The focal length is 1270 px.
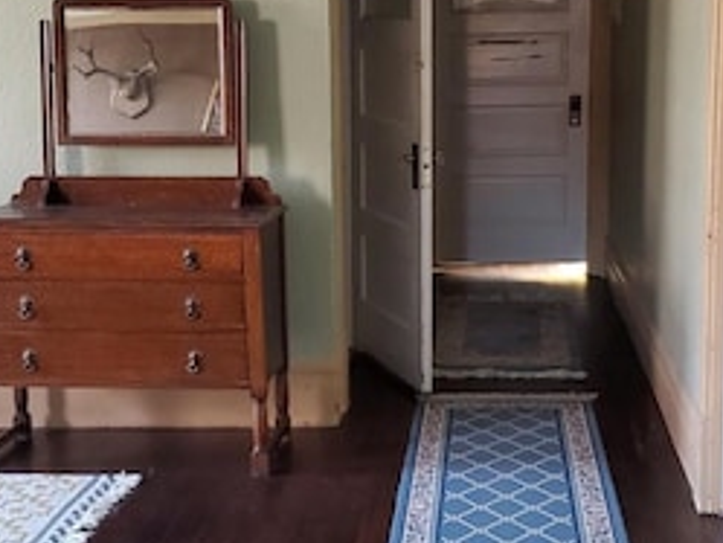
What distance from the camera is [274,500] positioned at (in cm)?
359

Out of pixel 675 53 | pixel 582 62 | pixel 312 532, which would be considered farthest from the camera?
pixel 582 62

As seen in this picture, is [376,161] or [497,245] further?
[497,245]

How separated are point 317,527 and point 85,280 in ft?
3.39

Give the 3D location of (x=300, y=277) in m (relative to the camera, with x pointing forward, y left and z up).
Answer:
(4.26, 0.20, -0.02)

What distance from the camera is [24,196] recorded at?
13.6 ft

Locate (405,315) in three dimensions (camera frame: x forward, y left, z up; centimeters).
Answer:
(468, -16, -16)

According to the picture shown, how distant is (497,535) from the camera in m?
3.27

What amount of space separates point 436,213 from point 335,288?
8.93 ft

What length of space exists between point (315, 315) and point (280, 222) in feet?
1.25

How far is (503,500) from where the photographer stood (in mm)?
3513

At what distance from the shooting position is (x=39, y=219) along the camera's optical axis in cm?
382

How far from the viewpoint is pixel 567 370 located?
16.0ft

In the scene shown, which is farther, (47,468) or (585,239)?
(585,239)

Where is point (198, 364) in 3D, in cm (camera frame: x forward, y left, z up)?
(379, 48, -27)

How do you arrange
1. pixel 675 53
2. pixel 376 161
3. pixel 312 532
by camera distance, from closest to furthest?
1. pixel 312 532
2. pixel 675 53
3. pixel 376 161

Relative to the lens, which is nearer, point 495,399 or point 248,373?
point 248,373

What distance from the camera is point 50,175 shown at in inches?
163

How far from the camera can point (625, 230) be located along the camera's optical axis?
5.87 meters

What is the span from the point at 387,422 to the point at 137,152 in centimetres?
123

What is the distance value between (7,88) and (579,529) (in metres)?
2.33

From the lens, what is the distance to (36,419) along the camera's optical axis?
4384mm

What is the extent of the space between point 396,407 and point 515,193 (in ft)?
8.65
